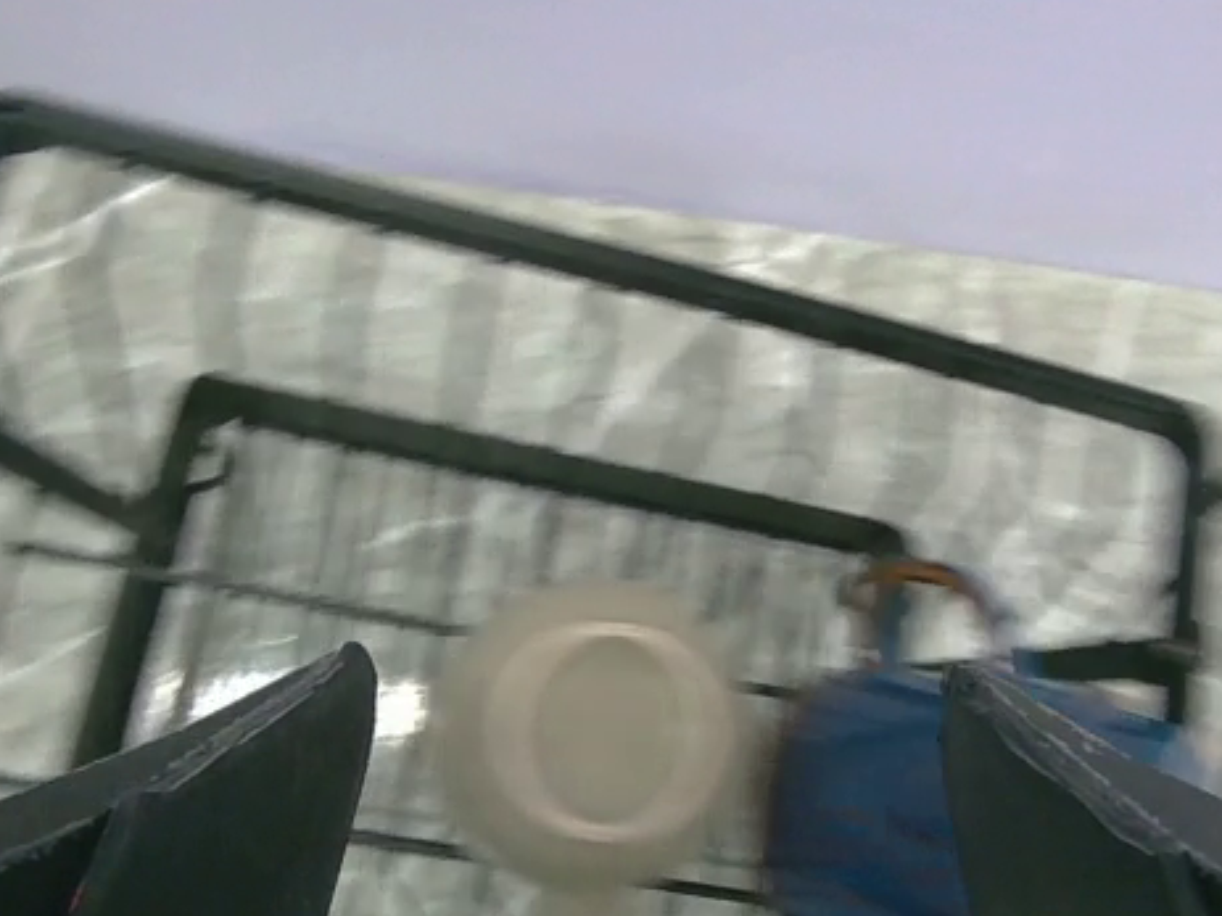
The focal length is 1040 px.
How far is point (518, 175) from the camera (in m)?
0.464
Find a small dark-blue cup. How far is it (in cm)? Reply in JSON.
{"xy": [872, 817], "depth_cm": 19.6}
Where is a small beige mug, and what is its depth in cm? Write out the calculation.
Location: (589, 751)
Edge pixels: (495, 613), (676, 870)
Apparent size = sqrt((676 - 495)**2 + (870 - 613)**2) = 314 px
Actual size ~ 5.9 cm
Distance = focal length * actual size / apparent size = 1040 * 5.9 / 314 = 19.5 cm
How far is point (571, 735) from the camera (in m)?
0.184
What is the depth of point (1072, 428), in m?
0.509
